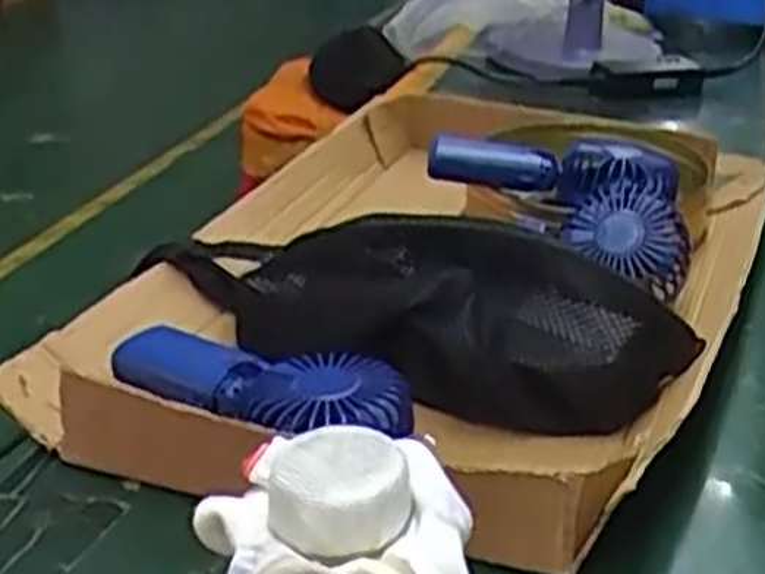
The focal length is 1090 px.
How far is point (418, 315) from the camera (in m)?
0.600
